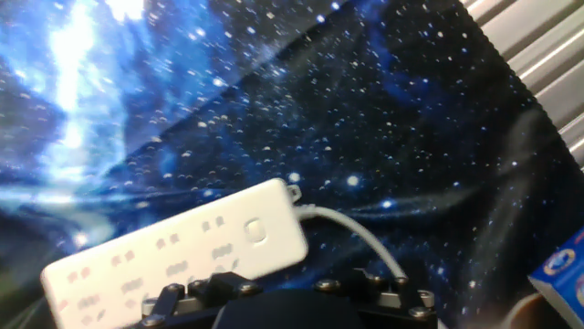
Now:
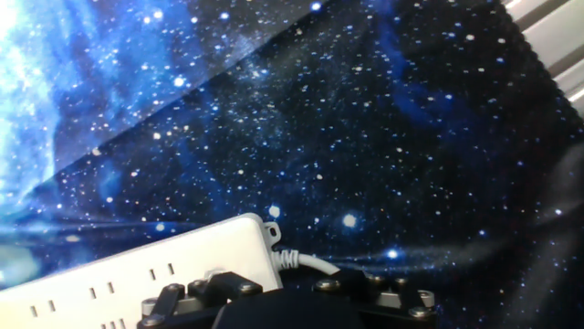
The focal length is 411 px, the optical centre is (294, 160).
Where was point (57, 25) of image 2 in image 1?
[123, 44]
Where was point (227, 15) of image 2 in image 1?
[254, 30]
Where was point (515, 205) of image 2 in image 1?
[481, 160]
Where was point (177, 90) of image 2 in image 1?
[217, 88]
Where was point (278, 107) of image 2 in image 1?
[294, 96]
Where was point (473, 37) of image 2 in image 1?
[442, 34]
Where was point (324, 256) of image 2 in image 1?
[334, 208]
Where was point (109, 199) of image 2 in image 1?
[168, 175]
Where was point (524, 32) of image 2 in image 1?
[482, 27]
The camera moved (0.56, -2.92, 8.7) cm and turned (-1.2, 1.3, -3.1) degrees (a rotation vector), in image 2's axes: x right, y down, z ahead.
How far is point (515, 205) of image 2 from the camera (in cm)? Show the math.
Match in image 1: (481, 160)
Lens distortion: small
With the camera's turn undone = (481, 160) rotated by (1.2, -1.3, 3.1) degrees = (470, 161)
Disparity in x = 470 - 515 = -45 px
Pixels from centre = 470 - 294 = 176 px
Depth = (focal length * move right - pixels from centre * move ahead) / disparity = (411 * 0.56 - 176 * 8.7) / (-45) = (230.16 - 1531.2) / (-45) = -1301.04 / (-45) = 28.9 cm
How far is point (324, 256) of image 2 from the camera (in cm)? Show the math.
Match in image 1: (334, 208)
Lens distortion: small
With the camera's turn undone = (334, 208) rotated by (1.2, -1.3, 3.1) degrees = (322, 201)
Disparity in y = 201 - 256 = -55 px
Pixels from centre = 201 - 160 = 41 px
Depth = (focal length * move down - pixels from centre * move ahead) / disparity = (411 * (-2.92) - 41 * 8.7) / (-55) = (-1200.12 - 356.7) / (-55) = -1556.82 / (-55) = 28.3 cm
